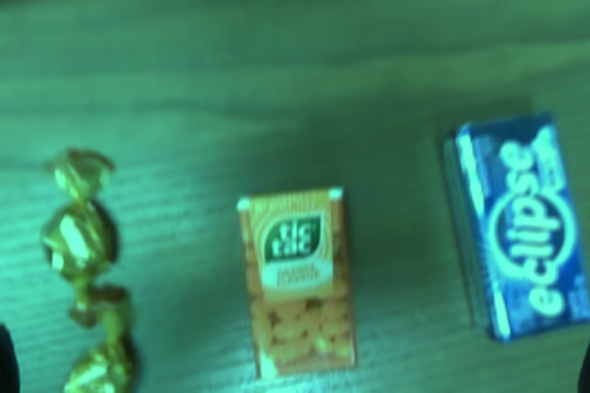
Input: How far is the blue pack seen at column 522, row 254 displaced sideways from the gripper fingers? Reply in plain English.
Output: 78mm right to line up with the blue pack seen at column 522, row 254.
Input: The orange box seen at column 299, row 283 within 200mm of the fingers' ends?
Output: Yep
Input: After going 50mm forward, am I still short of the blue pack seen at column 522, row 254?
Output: Yep
